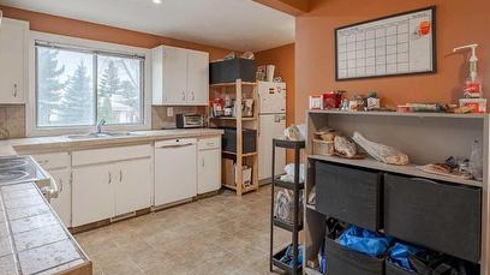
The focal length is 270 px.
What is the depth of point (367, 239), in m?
1.533
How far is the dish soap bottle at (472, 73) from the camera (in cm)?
125.8
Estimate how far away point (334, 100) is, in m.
1.761
